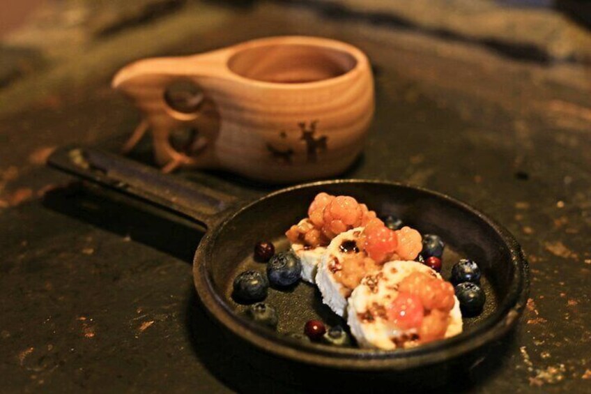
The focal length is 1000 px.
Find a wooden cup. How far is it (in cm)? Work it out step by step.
Position in the image: (256, 107)
Edge pixels: (114, 86), (373, 107)
Size in the image = √((373 − 114)² + (107 − 86)²) = 260 px
Physical size ≈ 13.3 cm
Distance from the camera = focal length × physical size / size in the image = 1000 × 13.3 / 260 = 51.2 cm
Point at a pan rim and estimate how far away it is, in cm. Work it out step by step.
Position in the image: (366, 355)
Edge pixels: (198, 296), (525, 305)
Size in the image = √((525 − 198)² + (305 − 296)²) = 327 px
Physical size ≈ 12.1 cm
Distance from the camera = focal length × physical size / size in the image = 1000 × 12.1 / 327 = 37.0 cm
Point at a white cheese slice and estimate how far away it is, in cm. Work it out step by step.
Position in the image: (385, 297)
Edge pixels: (347, 318), (454, 297)
Size in the image = √((454 − 347)² + (318 − 297)²) = 109 px
Physical size ≈ 4.3 cm
Distance from the camera = focal length × physical size / size in the image = 1000 × 4.3 / 109 = 39.4 cm
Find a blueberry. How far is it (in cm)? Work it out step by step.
Position in the image: (251, 286)
Edge pixels: (234, 289), (268, 283)
Size in the image = √((268 − 234)² + (289 − 283)²) = 35 px
Physical size ≈ 1.5 cm
Distance from the camera = focal length × physical size / size in the image = 1000 × 1.5 / 35 = 42.9 cm
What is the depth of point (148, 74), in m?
0.506
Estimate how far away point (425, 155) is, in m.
0.567
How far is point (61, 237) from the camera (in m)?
0.492
